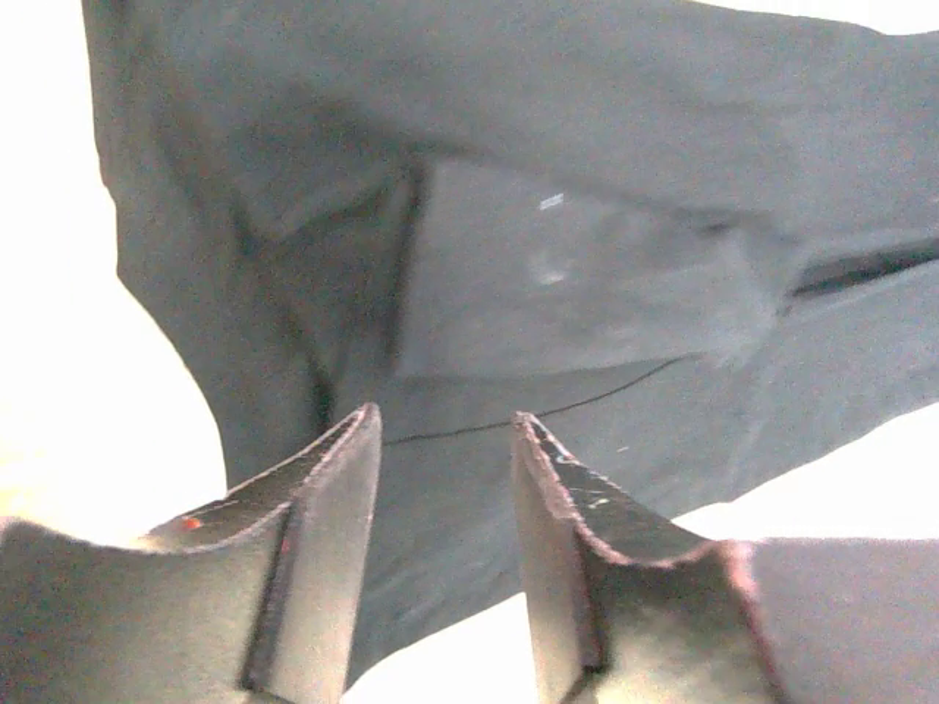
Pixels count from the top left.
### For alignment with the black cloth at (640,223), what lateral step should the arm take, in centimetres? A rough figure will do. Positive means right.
8

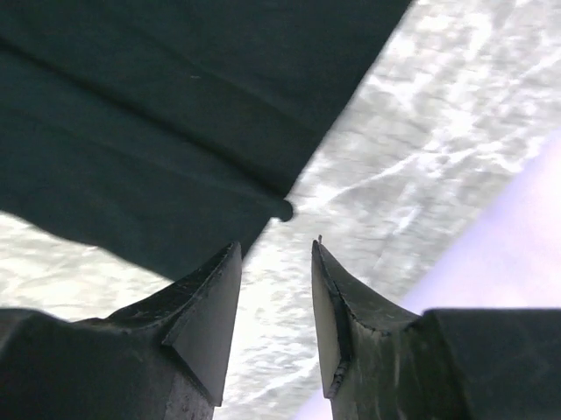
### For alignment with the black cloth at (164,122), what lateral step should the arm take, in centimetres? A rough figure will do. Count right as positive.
-7

